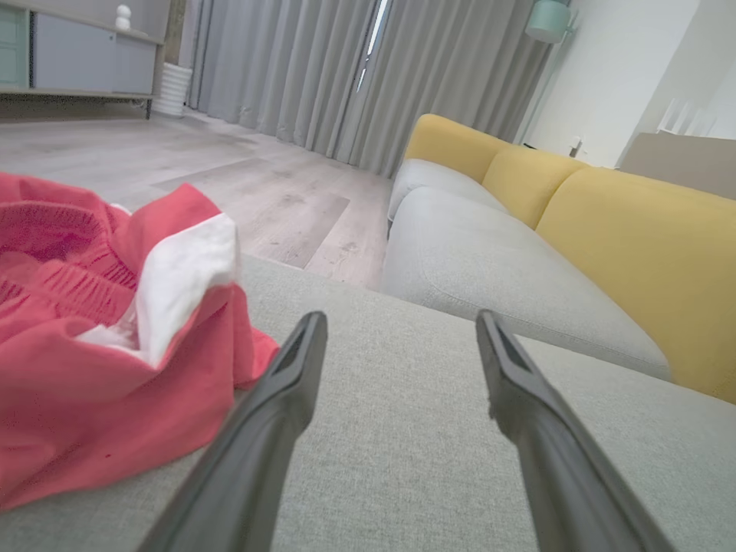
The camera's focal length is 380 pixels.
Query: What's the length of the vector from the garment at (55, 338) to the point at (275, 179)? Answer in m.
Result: 2.30 m
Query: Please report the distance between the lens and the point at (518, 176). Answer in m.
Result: 2.05 m
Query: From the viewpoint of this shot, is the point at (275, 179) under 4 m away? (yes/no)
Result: Yes
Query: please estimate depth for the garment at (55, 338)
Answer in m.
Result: 0.12 m
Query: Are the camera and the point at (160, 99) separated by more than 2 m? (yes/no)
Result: Yes
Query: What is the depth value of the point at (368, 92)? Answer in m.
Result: 3.45 m
